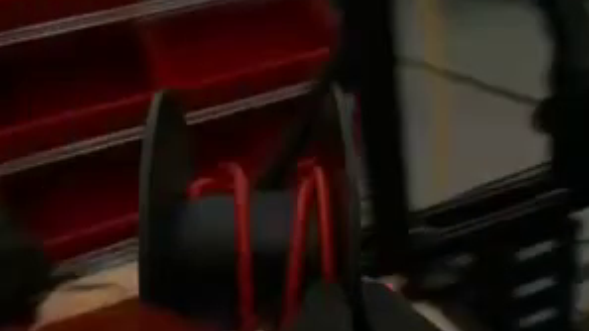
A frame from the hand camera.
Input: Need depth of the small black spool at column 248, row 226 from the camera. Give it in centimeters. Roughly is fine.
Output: The depth is 12 centimeters.
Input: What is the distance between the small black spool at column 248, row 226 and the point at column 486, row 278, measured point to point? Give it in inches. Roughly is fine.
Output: Roughly 24 inches in a straight line.
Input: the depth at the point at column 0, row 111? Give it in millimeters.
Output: The camera is 1797 millimeters from the point at column 0, row 111.
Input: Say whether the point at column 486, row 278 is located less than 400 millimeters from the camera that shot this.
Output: no
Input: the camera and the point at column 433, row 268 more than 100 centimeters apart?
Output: no
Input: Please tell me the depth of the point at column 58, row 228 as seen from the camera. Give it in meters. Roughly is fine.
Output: Its depth is about 1.91 meters.
